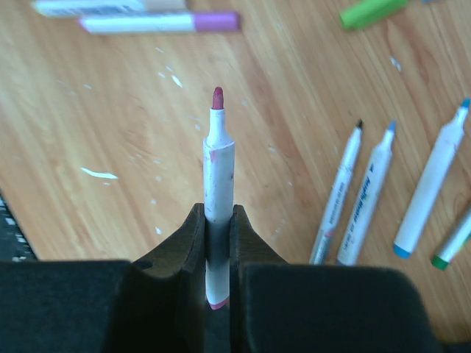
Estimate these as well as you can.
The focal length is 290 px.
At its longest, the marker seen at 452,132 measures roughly 11 cm.
